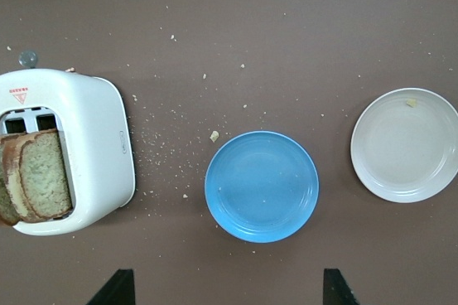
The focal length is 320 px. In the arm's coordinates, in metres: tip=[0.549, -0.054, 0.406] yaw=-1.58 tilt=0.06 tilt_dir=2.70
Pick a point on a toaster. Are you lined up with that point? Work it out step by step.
Toaster: at (27, 100)
Going straight down, the gripper lands at: (250, 157)
Error right in the picture ≈ -0.279 m
Error up in the picture ≈ 0.100 m
Picture right, in the arm's axes = (cos(yaw), sin(yaw)) = (cos(-1.58), sin(-1.58)) = (-0.009, -1.000)
Picture up, in the arm's axes = (-sin(yaw), cos(yaw)) = (1.000, -0.009)
Move = error right × picture right + error up × picture up = -0.279 × (-0.009, -1.000) + 0.100 × (1.000, -0.009) = (0.103, 0.278) m
Goal = tip + move = (0.549, -0.054) + (0.103, 0.278) = (0.652, 0.224) m
Distance to move = √(0.103² + 0.278²) = 0.296 m
Lined up (within 0.02 m)? 0.296 ≥ 0.02, so no
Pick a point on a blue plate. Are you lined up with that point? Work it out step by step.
Blue plate: at (261, 177)
Going straight down, the gripper lands at: (250, 157)
Error right in the picture ≈ 0.018 m
Error up in the picture ≈ -0.037 m
Picture right, in the arm's axes = (cos(yaw), sin(yaw)) = (cos(-1.58), sin(-1.58)) = (-0.009, -1.000)
Picture up, in the arm's axes = (-sin(yaw), cos(yaw)) = (1.000, -0.009)
Move = error right × picture right + error up × picture up = 0.018 × (-0.009, -1.000) + (-0.037) × (1.000, -0.009) = (-0.037, -0.018) m
Goal = tip + move = (0.549, -0.054) + (-0.037, -0.018) = (0.512, -0.072) m
Distance to move = √((-0.037)² + (-0.018)²) = 0.041 m
Lined up (within 0.02 m)? 0.041 ≥ 0.02, so no
